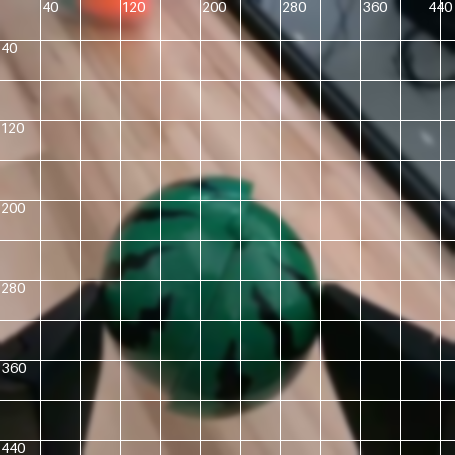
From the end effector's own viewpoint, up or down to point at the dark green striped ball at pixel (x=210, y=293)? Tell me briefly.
Move up in the image.
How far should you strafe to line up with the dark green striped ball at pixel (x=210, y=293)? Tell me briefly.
Probably 0.004 m left.
